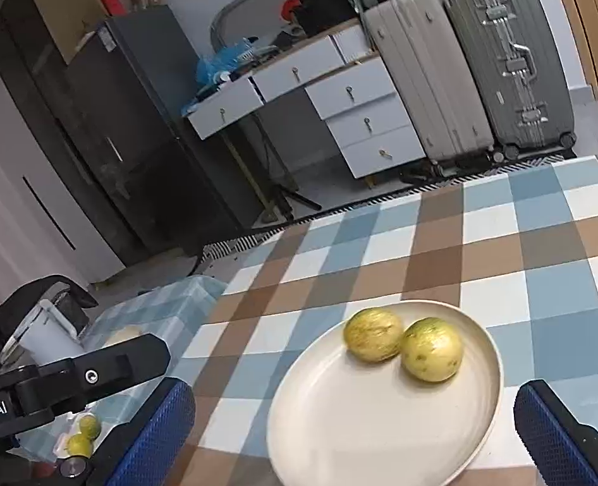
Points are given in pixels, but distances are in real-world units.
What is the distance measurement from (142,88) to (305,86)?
0.86 m

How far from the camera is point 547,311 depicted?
27.3 centimetres

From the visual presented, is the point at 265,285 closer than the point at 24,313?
Yes

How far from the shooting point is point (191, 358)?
1.700 feet

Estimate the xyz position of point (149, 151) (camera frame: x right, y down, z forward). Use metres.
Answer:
(-0.844, -0.519, 2.021)

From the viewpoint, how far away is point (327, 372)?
13.75 inches

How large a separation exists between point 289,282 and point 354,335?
0.768 ft

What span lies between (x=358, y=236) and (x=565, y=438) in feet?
1.59

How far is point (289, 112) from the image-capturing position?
7.007ft

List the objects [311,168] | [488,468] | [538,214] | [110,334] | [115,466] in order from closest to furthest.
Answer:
[115,466]
[488,468]
[538,214]
[110,334]
[311,168]

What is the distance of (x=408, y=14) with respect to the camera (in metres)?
1.21

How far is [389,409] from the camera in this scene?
0.28m

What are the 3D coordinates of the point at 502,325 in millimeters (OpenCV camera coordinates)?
(171, 69, 291)

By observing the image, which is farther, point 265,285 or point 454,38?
point 454,38

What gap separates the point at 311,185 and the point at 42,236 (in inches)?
97.02

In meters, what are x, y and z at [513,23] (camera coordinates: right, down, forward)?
(0.721, -0.810, 1.065)

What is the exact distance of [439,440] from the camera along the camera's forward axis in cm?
23.7

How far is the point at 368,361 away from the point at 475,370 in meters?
0.10

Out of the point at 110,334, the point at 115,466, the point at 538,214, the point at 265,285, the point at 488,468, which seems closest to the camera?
the point at 115,466

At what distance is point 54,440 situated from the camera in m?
0.74

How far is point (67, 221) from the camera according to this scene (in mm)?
2804

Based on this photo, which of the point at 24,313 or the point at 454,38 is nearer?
the point at 454,38

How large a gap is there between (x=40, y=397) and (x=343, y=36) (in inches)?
62.57
